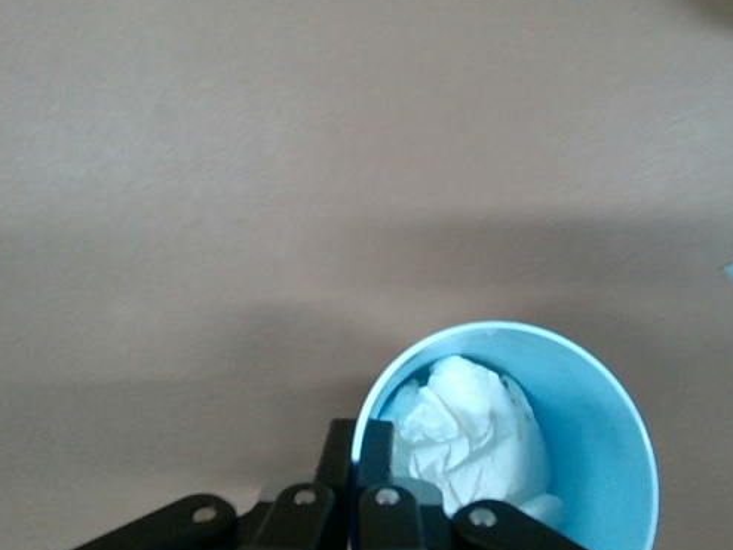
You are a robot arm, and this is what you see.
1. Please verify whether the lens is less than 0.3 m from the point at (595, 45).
Yes.
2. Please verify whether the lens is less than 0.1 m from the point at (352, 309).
No.
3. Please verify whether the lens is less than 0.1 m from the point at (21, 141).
No.
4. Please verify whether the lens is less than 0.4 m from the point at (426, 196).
Yes.
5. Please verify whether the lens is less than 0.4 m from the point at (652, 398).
Yes.
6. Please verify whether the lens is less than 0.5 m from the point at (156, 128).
Yes.
